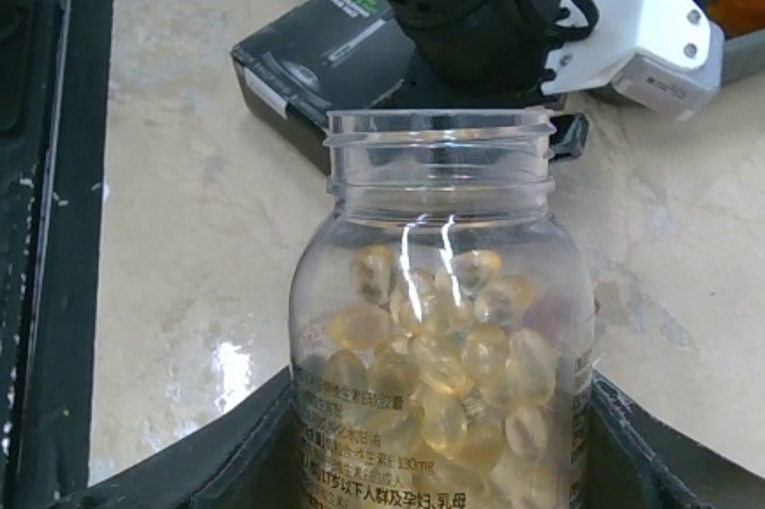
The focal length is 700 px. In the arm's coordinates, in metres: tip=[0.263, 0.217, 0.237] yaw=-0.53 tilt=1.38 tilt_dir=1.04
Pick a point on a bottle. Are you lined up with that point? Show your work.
Bottle: pixel (443, 300)
Going straight down, the gripper lands at: (444, 377)
Gap right in the picture ≈ -0.001 m
Gap up in the picture ≈ -0.009 m (measured in the arm's xy plane; from this camera angle, the point appears above the landing spot)
Picture right, in the arm's axes = (cos(yaw), sin(yaw)) = (cos(-0.53), sin(-0.53)) = (0.863, -0.506)
Picture up, in the arm's axes = (-sin(yaw), cos(yaw)) = (0.506, 0.863)
Move = gap right × picture right + gap up × picture up = -0.001 × (0.863, -0.506) + (-0.009) × (0.506, 0.863) = (-0.005, -0.007) m
Goal = tip + move = (0.263, 0.217) + (-0.005, -0.007) = (0.258, 0.210) m
Length of the move = √((-0.005)² + (-0.007)²) = 0.009 m
Lined up (within 0.02 m)? 0.009 < 0.02, so yes
